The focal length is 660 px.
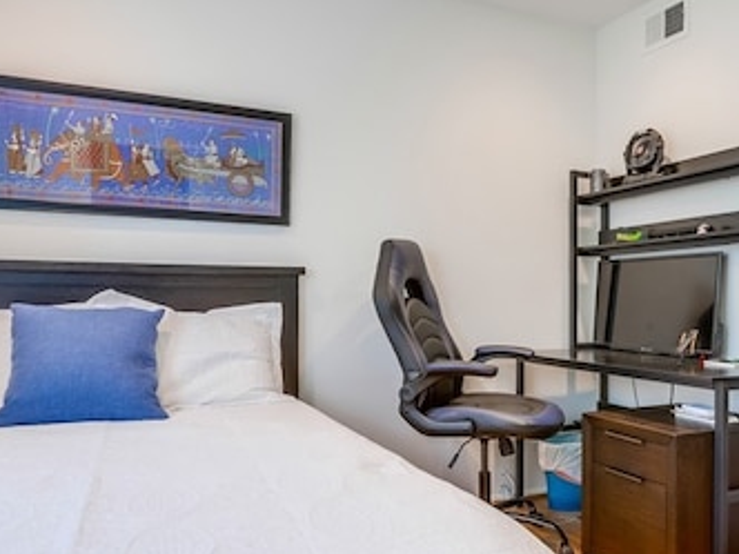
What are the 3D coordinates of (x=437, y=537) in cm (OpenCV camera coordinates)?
(11, 39, 97)

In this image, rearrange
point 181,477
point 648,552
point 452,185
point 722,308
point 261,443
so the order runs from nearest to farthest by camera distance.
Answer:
point 181,477 < point 261,443 < point 648,552 < point 722,308 < point 452,185

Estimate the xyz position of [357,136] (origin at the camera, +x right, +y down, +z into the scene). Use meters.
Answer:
(-0.04, -0.63, 3.04)

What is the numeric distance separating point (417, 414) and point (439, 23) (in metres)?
1.90

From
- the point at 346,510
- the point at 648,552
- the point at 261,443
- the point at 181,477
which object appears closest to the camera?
the point at 346,510

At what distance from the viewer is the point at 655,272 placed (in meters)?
2.99

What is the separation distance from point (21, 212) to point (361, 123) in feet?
4.66

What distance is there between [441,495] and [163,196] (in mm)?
1948

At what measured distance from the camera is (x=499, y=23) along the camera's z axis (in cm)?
333

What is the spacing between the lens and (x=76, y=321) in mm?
2185

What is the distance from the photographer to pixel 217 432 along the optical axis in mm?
1814

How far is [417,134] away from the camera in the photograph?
3.15 m

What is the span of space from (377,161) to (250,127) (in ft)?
1.93

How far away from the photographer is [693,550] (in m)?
2.03

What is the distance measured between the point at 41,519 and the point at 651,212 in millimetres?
2863

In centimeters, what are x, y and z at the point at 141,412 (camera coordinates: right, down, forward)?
(-69, 42, 205)

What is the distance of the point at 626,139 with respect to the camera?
10.8 ft

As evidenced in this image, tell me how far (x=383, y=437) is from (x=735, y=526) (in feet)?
4.94

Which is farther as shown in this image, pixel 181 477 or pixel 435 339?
pixel 435 339

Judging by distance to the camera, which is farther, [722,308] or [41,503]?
[722,308]

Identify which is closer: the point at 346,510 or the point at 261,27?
the point at 346,510

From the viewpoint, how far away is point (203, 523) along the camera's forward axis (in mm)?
1059

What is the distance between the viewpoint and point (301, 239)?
292 centimetres
